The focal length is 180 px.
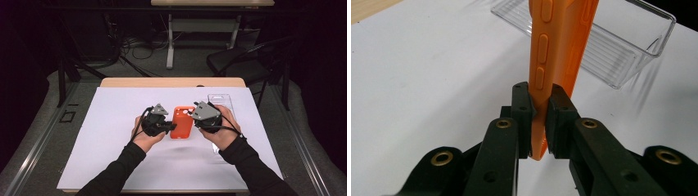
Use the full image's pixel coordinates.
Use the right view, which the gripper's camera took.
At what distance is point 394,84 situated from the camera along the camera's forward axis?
0.742ft

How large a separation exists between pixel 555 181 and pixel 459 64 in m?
0.197

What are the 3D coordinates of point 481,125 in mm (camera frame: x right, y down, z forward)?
(-51, 34, 212)

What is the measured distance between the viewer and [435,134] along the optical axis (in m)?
0.202

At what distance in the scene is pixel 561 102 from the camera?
89mm

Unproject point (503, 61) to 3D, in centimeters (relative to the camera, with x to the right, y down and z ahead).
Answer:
(-3.1, -5.5, 26.4)

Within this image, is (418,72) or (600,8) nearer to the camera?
(418,72)

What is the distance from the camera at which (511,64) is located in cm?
26.2

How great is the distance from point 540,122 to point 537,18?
57 millimetres

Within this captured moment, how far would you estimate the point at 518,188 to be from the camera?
18.5cm

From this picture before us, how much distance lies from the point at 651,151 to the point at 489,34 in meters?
0.274

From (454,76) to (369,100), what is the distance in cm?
10.1

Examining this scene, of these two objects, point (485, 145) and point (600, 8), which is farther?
point (600, 8)

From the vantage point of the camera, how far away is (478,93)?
0.233 meters

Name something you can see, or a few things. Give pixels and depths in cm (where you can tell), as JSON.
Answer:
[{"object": "tray", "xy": [616, 45]}, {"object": "case", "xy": [555, 49], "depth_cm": 7.9}]

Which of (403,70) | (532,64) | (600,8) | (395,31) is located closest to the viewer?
(532,64)

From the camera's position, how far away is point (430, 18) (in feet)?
0.950

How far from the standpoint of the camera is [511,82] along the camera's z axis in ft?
0.810
